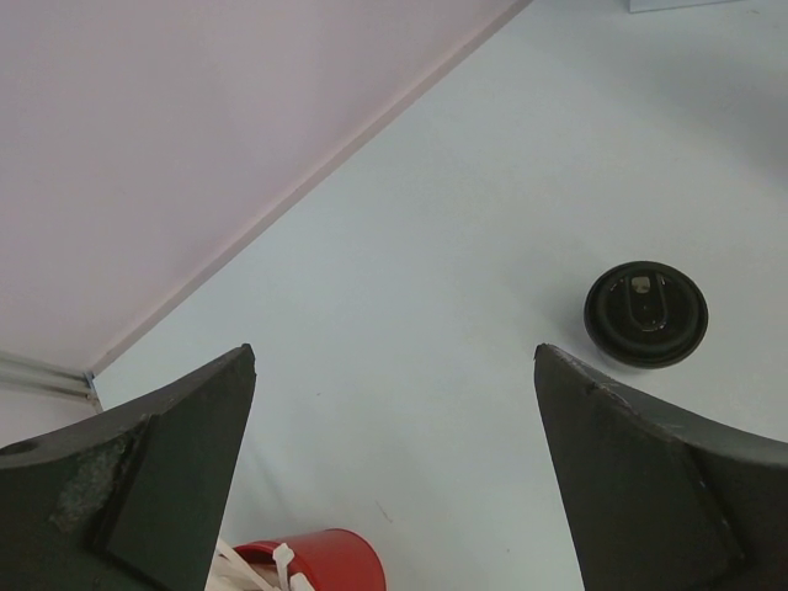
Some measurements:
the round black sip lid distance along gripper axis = 148 mm
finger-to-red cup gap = 324 mm
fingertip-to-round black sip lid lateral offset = Right by 198 mm
